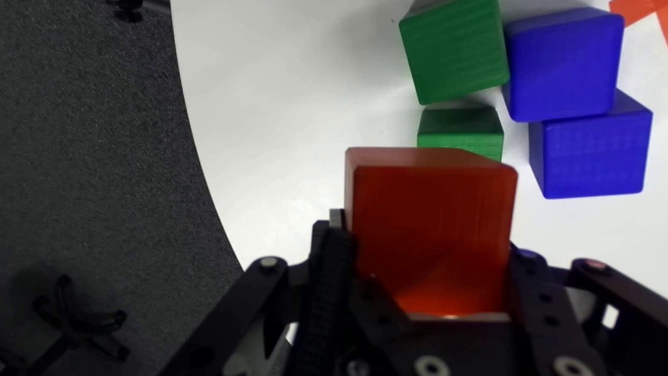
[request] How far does the smooth red cube at [431, 219] lie from the point of view of this shot?
1. 0.08 metres
2. 0.12 metres
[reply] 2
[request] Find the distance between the green wooden-looking cube at [454, 47] and the camera.
1. 0.09 metres
2. 0.20 metres
3. 0.02 metres
4. 0.04 metres
[reply] 2
[request] Work out how far the spot at [23, 118] is from the camera's viewpoint.
1. 2.24 metres
2. 0.90 metres
3. 1.42 metres
[reply] 3
[request] Say how far the spot at [34, 340] is from the spot at [62, 189].
1. 1.52 metres
2. 10.14 metres
3. 2.86 metres
4. 5.38 metres
[reply] 1
